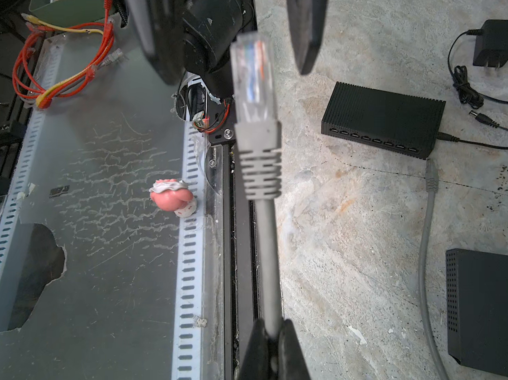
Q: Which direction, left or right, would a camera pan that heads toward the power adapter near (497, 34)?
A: right
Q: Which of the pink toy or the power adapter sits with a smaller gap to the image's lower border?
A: the pink toy
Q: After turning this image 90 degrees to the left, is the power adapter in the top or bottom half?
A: top
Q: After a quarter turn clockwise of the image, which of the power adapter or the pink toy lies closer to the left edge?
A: the pink toy
